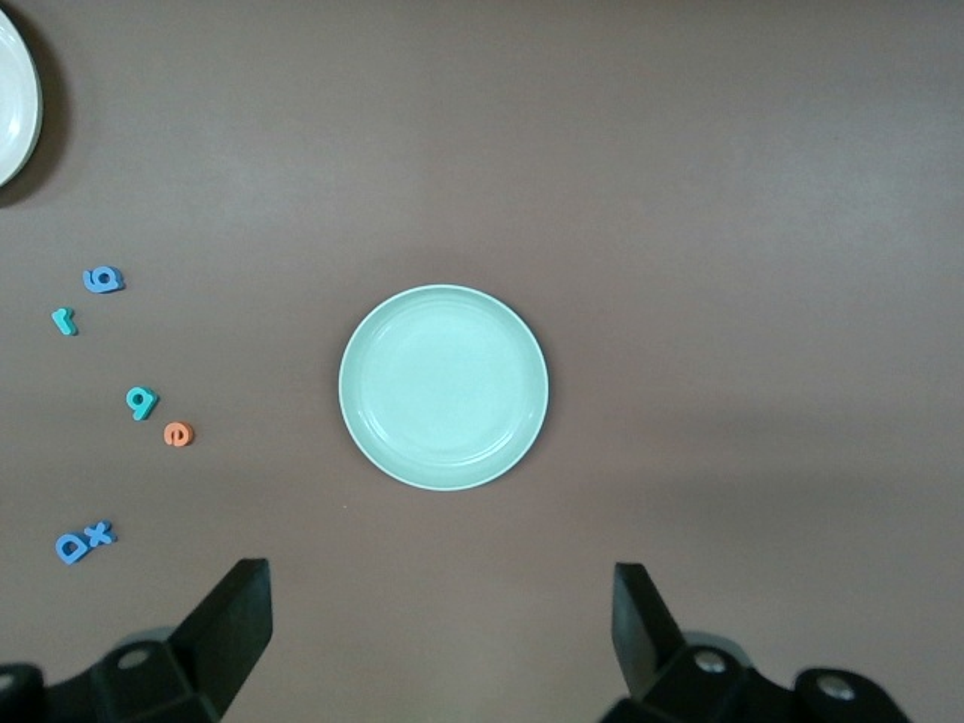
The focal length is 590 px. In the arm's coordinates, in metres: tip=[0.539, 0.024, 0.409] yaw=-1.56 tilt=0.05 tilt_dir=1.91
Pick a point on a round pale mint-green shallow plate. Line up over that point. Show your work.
Round pale mint-green shallow plate: at (443, 380)
Spot straight below the gripper: (490, 369)
Offset right in the image ≈ -0.046 m
Offset up in the image ≈ -0.010 m
Image right, in the arm's axes = (cos(yaw), sin(yaw)) = (cos(-1.56), sin(-1.56)) = (0.011, -1.000)
Image up, in the arm's axes = (-sin(yaw), cos(yaw)) = (1.000, 0.011)
Move = offset right × image right + offset up × image up = -0.046 × (0.011, -1.000) + (-0.010) × (1.000, 0.011) = (-0.011, 0.046) m
New position = tip + move = (0.539, 0.024) + (-0.011, 0.046) = (0.528, 0.070) m
Length of the move = √((-0.011)² + 0.046²) = 0.047 m
Lined up before the move (within 0.02 m)? 0.047 ≥ 0.02, so no
